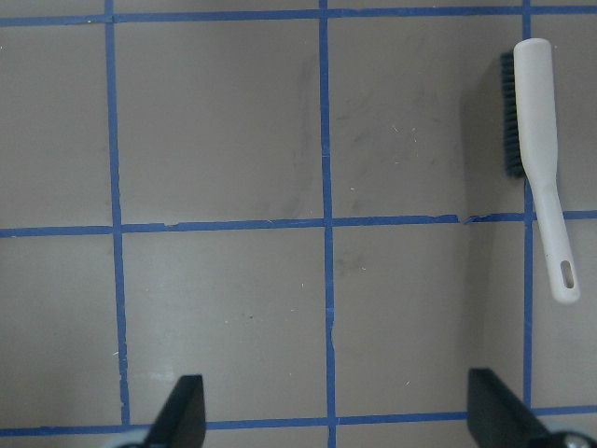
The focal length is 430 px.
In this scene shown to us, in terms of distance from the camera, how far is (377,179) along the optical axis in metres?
0.504

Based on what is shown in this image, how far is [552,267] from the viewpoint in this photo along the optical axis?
1.431ft

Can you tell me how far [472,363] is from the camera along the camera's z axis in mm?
521

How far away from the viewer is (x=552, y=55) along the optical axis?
49.9cm

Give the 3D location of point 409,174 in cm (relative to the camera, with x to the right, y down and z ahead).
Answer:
(12.8, -6.0, 50.5)

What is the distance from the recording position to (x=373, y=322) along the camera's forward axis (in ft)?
1.689

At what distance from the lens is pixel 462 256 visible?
512 mm

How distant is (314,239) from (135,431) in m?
0.314

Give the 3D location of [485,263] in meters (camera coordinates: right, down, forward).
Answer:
(0.220, 0.045, 0.513)

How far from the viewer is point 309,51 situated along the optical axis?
49.3 centimetres

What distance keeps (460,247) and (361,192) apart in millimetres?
134

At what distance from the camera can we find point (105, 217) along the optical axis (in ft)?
1.637

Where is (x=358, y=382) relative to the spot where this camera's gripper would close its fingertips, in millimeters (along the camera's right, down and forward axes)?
(58, 130, 358)

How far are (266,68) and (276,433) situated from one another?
0.430 m

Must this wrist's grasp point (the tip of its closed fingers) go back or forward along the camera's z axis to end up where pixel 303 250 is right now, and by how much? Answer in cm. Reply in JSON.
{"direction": "forward", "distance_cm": 34.7}

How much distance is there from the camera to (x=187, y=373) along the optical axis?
1.685ft

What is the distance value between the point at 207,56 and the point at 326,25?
0.459 ft

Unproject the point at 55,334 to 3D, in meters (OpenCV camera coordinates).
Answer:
(-0.287, 0.128, 0.507)

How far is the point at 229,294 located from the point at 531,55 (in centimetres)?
42.0

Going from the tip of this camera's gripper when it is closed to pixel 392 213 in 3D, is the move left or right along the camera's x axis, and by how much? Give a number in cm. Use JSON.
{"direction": "right", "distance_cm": 9.6}

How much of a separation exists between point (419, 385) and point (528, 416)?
43.9 centimetres

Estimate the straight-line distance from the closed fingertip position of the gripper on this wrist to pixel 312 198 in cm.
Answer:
35.5
